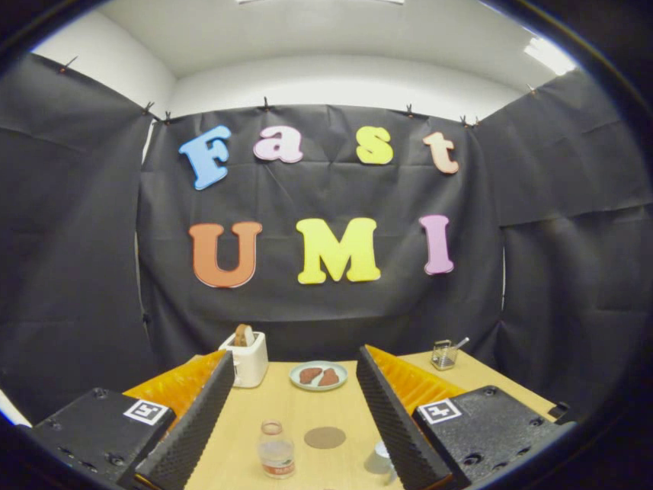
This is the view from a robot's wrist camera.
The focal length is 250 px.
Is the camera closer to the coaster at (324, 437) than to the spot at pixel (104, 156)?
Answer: Yes
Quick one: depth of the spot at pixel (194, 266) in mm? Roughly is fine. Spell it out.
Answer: Nine hundred nineteen millimetres
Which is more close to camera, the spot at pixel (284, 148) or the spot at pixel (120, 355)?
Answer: The spot at pixel (120, 355)
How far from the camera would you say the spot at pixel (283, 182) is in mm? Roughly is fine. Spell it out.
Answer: One thousand seventeen millimetres
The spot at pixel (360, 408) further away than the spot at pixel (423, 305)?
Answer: No
